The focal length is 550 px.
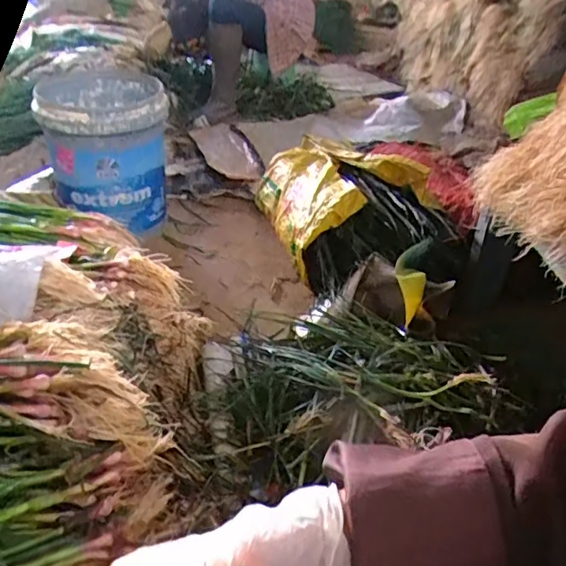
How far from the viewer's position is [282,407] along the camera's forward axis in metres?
0.915

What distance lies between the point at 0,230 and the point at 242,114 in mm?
1620

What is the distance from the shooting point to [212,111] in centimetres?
230.4

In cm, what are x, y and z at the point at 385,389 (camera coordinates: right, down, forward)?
(16.2, 16.9, 86.7)

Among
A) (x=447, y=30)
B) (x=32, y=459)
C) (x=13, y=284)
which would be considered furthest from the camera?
(x=447, y=30)

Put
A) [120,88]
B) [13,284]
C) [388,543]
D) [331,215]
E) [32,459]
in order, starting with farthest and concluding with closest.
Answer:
[120,88]
[331,215]
[13,284]
[32,459]
[388,543]

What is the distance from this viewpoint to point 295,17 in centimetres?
239.9

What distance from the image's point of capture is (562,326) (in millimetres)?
1070

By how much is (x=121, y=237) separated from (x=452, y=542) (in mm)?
850

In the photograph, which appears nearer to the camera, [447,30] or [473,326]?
[473,326]

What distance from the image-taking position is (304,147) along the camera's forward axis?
156.1 cm

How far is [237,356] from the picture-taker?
1.086 m

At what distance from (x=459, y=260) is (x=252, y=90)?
1533 millimetres

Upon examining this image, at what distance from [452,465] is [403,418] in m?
0.512

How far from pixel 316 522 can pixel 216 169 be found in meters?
1.628

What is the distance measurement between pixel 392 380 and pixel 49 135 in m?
0.994

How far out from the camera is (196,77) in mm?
2344

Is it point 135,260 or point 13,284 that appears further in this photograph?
point 135,260

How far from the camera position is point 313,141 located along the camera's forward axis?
1544mm

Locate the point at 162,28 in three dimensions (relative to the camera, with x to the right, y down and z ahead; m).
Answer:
(-0.483, -1.020, 2.193)

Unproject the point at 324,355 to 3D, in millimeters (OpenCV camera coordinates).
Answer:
(74, 129, 969)

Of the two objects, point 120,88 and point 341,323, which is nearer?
point 341,323

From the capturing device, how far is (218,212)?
1659 millimetres
